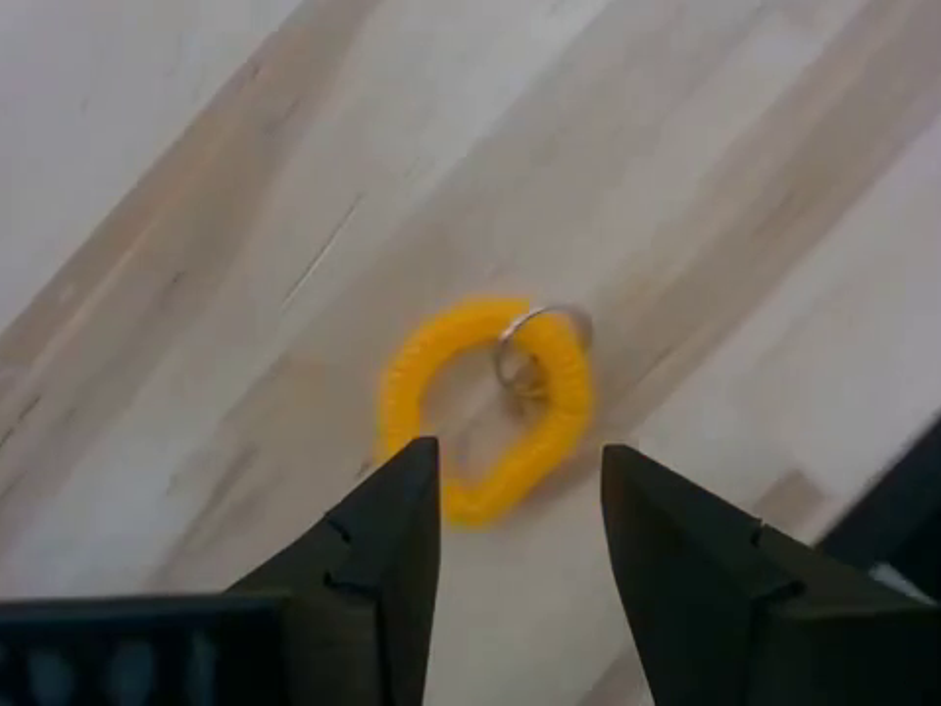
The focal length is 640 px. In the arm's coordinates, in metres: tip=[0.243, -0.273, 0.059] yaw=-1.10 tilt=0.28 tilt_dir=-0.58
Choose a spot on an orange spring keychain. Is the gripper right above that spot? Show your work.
Orange spring keychain: at (487, 410)
Where the gripper would land: (451, 379)
Gap right in the picture ≈ 0.009 m
Gap up in the picture ≈ -0.010 m
Picture right, in the arm's axes = (cos(yaw), sin(yaw)) = (cos(-1.10), sin(-1.10)) = (0.454, -0.891)
Picture up, in the arm's axes = (-sin(yaw), cos(yaw)) = (0.891, 0.454)
Move = gap right · picture right + gap up · picture up = 0.009 · (0.454, -0.891) + (-0.010) · (0.891, 0.454) = (-0.005, -0.013) m
Goal = tip + move = (0.243, -0.273) + (-0.005, -0.013) = (0.238, -0.286) m
Distance to move = √((-0.005)² + (-0.013)²) = 0.014 m
Lined up (within 0.02 m)? 0.014 < 0.02, so yes
